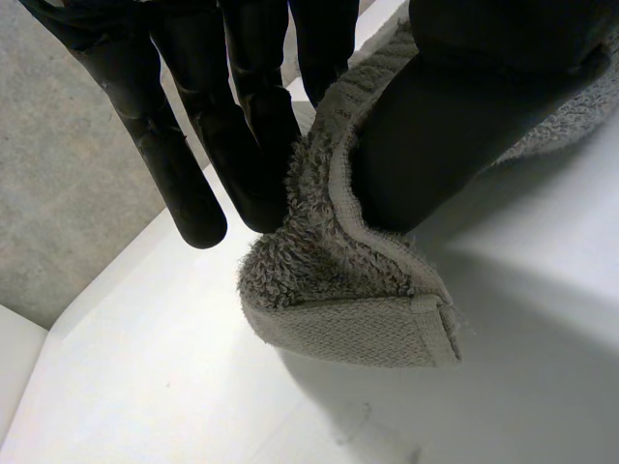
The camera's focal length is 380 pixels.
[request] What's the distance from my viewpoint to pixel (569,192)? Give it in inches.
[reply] 5.7
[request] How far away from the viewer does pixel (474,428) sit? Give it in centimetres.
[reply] 11.3
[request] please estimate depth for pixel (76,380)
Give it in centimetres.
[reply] 34.7
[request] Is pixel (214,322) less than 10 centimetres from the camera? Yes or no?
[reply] no
